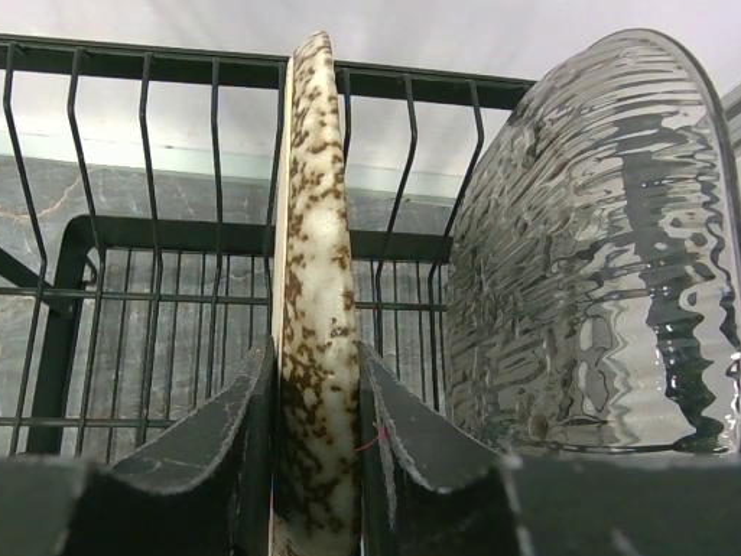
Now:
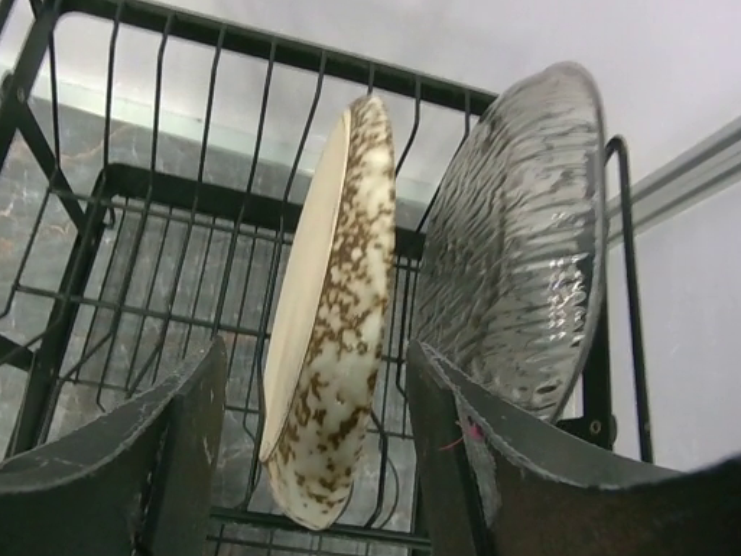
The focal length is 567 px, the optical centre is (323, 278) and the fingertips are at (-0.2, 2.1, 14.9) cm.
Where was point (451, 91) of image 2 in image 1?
[450, 84]
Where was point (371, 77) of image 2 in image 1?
[347, 84]
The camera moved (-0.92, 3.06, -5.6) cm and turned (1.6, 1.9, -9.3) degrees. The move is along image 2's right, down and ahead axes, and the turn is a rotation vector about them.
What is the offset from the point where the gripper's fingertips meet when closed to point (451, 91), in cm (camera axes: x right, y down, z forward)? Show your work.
In image 1: (450, 84)
Lens distortion: small
Corrected for the turn = (450, 84) rotated by (-1.6, -1.9, 9.3) degrees = (457, 124)
Disparity in y = 124 − 91 = 33 px
Pixels from centre = 124 − 278 = -154 px
Depth = (focal length × move down − pixels from centre × move ahead) / disparity = (567 × 3.06 − (-154) × (-5.6)) / 33 = (1735.02 − 862.4) / 33 = 872.62 / 33 = 26.4 cm
Right of the camera = (x − centre x) × depth / focal length = (451 − 323) × 26.4 / 567 = 6.0 cm
Down from the camera = (y − centre y) × depth / focal length = (91 − 278) × 26.4 / 567 = -8.7 cm
From the fingertips = (right, down, depth) − fingertips = (6.0, -8.7, 26.4) − (-0.2, 2.1, 14.9) = (6.2, -10.8, 11.5) cm
If I closed now, would that point be between the fingertips? no
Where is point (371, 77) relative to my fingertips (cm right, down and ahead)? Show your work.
In image 1: (347, 84)
Lens distortion: small
Corrected for the turn = (347, 84) rotated by (-1.6, -1.9, 9.3) degrees = (358, 107)
Disparity in y = 107 − 77 = 30 px
Pixels from centre = 107 − 278 = -171 px
Depth = (focal length × move down − pixels from centre × move ahead) / disparity = (567 × 3.06 − (-171) × (-5.6)) / 30 = (1735.02 − 957.6) / 30 = 777.42 / 30 = 25.9 cm
Right of the camera = (x − centre x) × depth / focal length = (371 − 323) × 25.9 / 567 = 2.2 cm
Down from the camera = (y − centre y) × depth / focal length = (77 − 278) × 25.9 / 567 = -9.2 cm
From the fingertips = (right, down, depth) − fingertips = (2.2, -9.2, 25.9) − (-0.2, 2.1, 14.9) = (2.4, -11.3, 11.0) cm
If I closed now, would that point be between the fingertips? no
